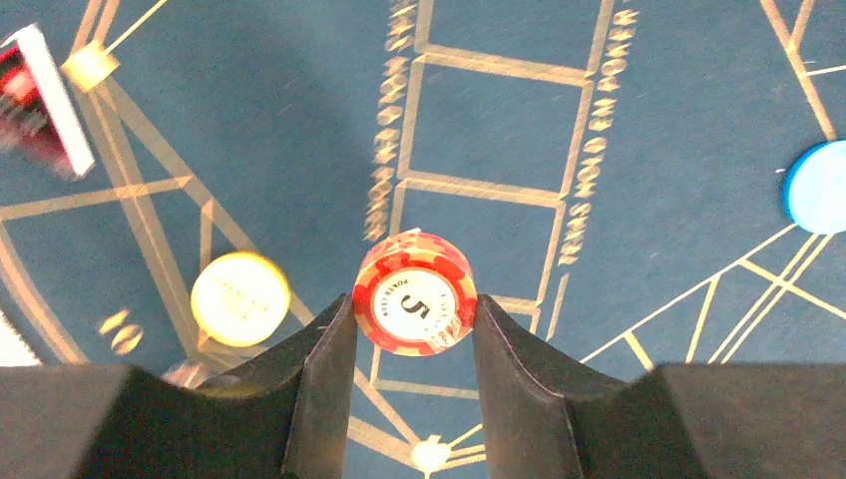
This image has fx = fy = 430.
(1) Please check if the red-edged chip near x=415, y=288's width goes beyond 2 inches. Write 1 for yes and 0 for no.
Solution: 0
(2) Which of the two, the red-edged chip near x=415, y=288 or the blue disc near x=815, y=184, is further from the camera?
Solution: The blue disc is more distant.
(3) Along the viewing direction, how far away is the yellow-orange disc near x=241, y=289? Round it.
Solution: Maybe 9 inches.
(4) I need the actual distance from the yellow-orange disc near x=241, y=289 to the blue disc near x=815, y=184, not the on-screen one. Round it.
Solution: Best guess: 12 inches.
